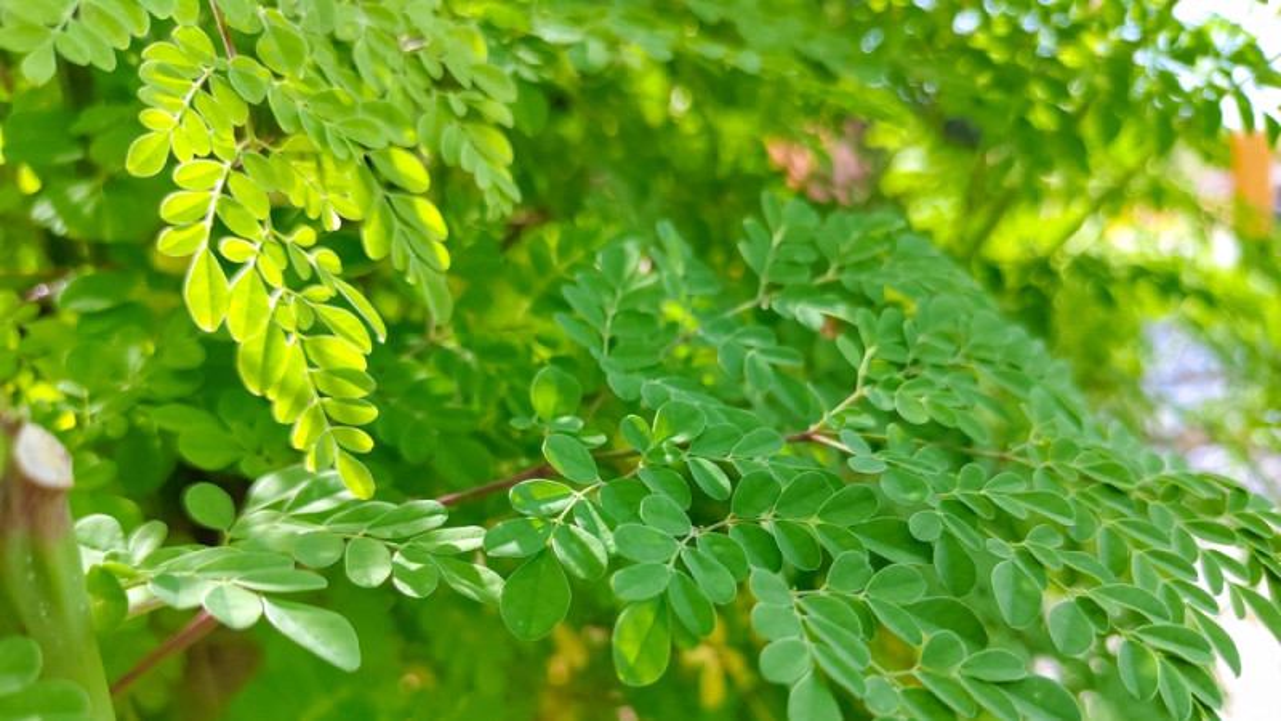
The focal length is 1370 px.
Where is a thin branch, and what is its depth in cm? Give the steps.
Position in the image: (787, 438)
Endpoints: (436, 500), (1027, 462)
Size in pixels = sqrt((1027 - 436)^2 + (500 - 462)^2) = 592 px
Physical size: about 15.3 cm
Distance from the camera = focal length * physical size / size in pixels = 1370 * 15.3 / 592 = 35.4 cm
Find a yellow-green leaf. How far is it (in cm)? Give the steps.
Position in the image: (207, 290)
Endpoints: (204, 249), (210, 330)
Size in pixels = sqrt((210 - 204)^2 + (330 - 249)^2) = 81 px
Physical size: about 1.7 cm
Distance from the camera = focal length * physical size / size in pixels = 1370 * 1.7 / 81 = 28.8 cm
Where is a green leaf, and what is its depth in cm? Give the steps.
Position in the image: (316, 632)
Endpoints: (263, 600), (359, 657)
Size in pixels = sqrt((359 - 263)^2 + (657 - 600)^2) = 112 px
Physical size: about 2.2 cm
Distance from the camera = focal length * physical size / size in pixels = 1370 * 2.2 / 112 = 26.9 cm
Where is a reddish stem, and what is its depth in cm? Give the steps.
Position in the image: (167, 649)
Endpoints: (111, 691), (213, 617)
Size in pixels = sqrt((213 - 111)^2 + (691 - 617)^2) = 126 px
Physical size: about 2.8 cm
Distance from the camera = focal length * physical size / size in pixels = 1370 * 2.8 / 126 = 30.4 cm
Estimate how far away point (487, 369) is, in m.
0.41
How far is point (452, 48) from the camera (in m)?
0.37
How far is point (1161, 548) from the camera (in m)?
0.33
